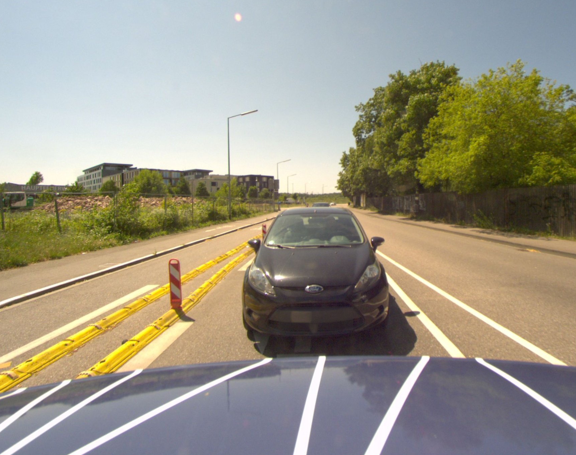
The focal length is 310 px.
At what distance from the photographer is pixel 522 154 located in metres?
12.7

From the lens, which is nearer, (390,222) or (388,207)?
(390,222)

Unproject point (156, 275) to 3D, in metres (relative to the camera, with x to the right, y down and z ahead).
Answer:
(-3.09, 1.11, 7.93)

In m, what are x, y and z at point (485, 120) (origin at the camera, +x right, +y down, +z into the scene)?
(8.97, -4.86, 12.56)

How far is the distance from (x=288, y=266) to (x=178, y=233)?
14.0 metres

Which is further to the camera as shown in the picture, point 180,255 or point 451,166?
point 451,166

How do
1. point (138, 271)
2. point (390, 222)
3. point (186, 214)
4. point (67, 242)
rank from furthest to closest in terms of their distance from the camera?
point (390, 222) → point (186, 214) → point (67, 242) → point (138, 271)

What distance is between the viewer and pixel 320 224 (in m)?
4.45

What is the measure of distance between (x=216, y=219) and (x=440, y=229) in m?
15.4

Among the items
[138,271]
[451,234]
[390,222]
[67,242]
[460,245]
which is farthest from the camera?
[390,222]

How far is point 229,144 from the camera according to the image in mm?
24619

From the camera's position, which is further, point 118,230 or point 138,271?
point 118,230

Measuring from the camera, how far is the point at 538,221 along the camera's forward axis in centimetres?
1185

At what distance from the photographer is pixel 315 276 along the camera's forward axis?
3228mm

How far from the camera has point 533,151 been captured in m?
12.4

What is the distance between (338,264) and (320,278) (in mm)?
491

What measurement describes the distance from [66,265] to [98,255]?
58.3 inches

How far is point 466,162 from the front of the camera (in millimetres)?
12530

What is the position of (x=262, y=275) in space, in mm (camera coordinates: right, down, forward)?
(-257, 522, 3471)

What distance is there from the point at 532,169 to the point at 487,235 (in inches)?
131

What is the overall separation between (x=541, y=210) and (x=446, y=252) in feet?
19.2

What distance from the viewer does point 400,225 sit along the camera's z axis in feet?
66.4

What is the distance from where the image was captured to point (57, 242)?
12353mm
